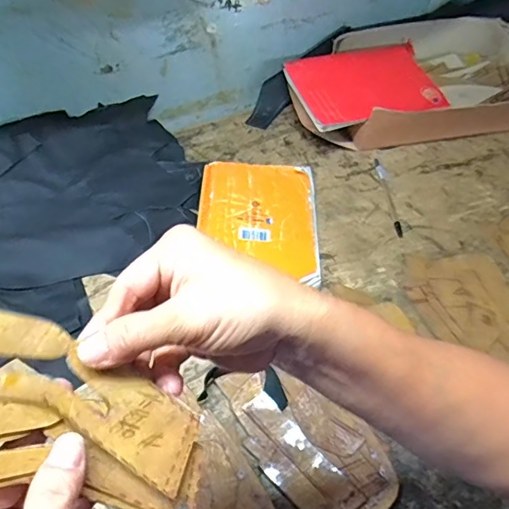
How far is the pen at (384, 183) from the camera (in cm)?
64.2
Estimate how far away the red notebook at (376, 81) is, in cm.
68.6
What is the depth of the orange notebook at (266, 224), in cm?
60.8
